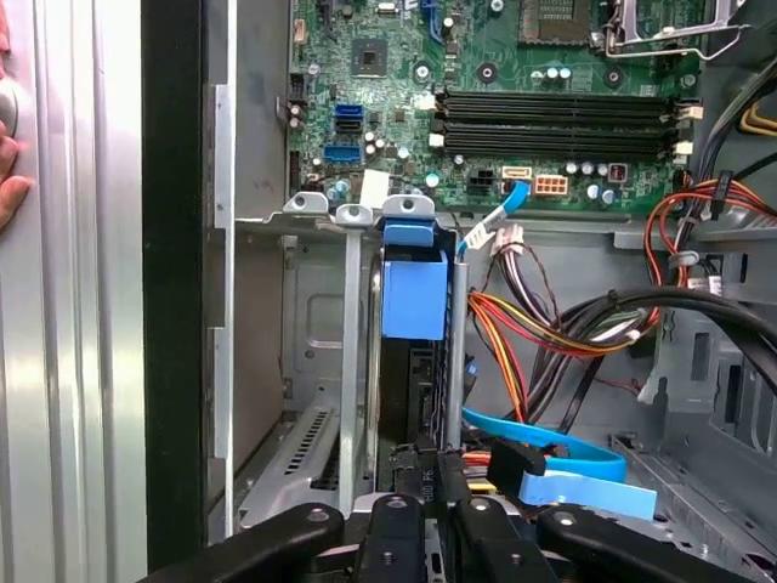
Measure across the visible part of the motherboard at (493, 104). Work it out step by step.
Physical span ≈ 23.4 cm
Opposite edges: (288, 102), (699, 108)
Span in the image = √((699 - 288)² + (108 - 102)²) = 411 px
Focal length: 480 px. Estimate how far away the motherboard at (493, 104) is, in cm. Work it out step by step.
Depth = focal length · physical span / span in the image = 480 · 23.4 / 411 = 27.3 cm
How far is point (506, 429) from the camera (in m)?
0.213
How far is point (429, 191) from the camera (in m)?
0.292
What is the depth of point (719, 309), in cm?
21.6
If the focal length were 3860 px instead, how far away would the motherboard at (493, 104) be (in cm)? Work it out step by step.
Depth = focal length · physical span / span in the image = 3860 · 23.4 / 411 = 219.8 cm
